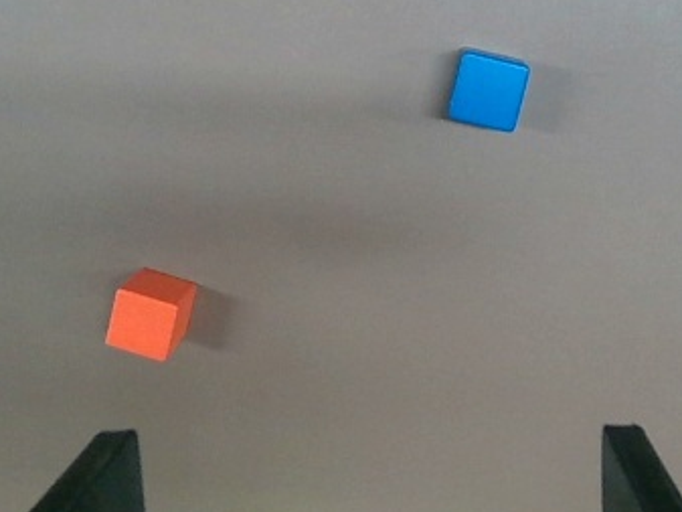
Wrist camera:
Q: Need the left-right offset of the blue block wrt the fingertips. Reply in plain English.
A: The off-center distance of the blue block from the gripper centerline is 61 mm to the right.
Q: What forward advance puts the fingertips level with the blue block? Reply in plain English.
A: The approach-axis offset between the TCP and the blue block is 405 mm.
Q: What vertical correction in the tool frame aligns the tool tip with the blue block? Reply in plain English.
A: Looking through the wrist camera, the vertical separation between the gripper's forward line and the blue block is 58 mm up.
